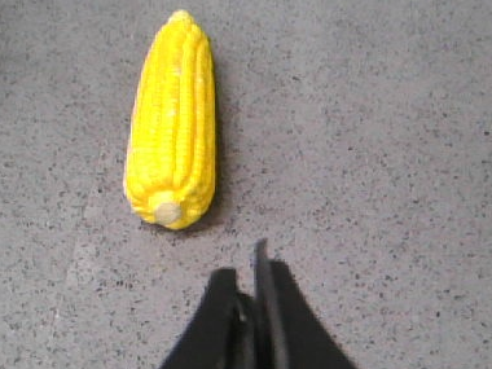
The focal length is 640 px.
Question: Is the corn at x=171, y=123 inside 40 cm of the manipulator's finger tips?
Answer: yes

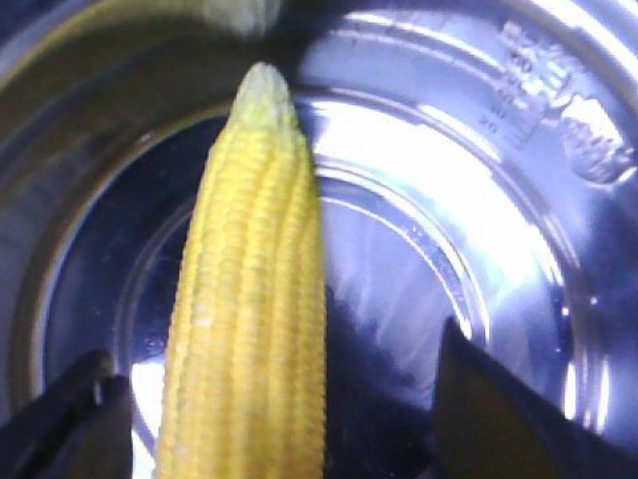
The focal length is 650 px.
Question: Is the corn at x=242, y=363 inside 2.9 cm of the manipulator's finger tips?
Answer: no

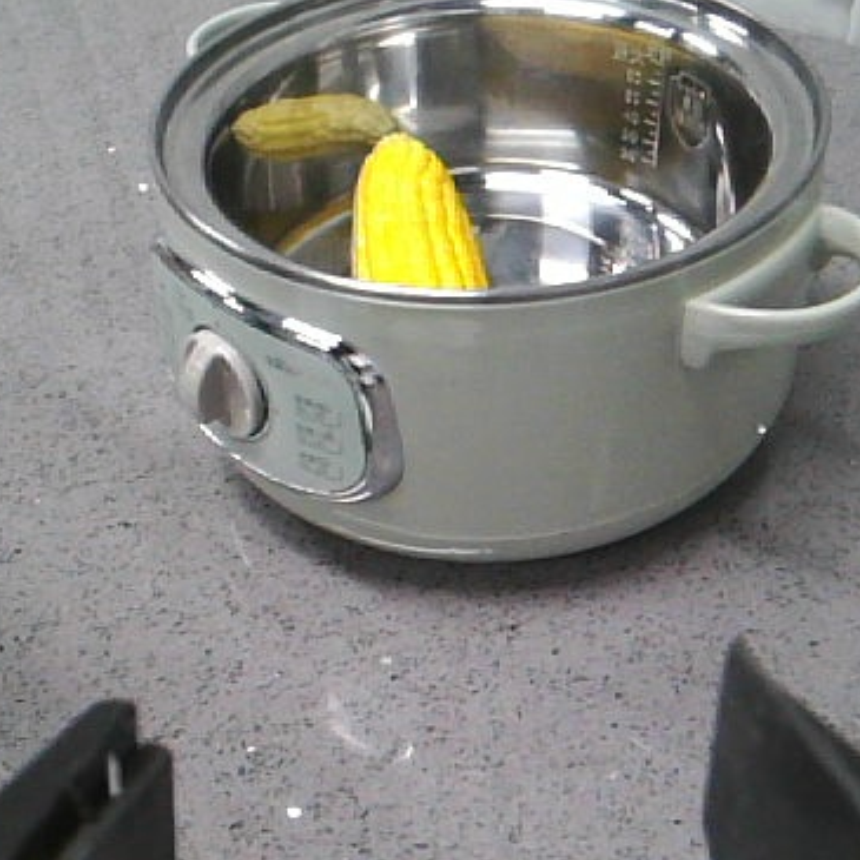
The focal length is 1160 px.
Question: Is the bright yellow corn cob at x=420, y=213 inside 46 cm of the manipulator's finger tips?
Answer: yes

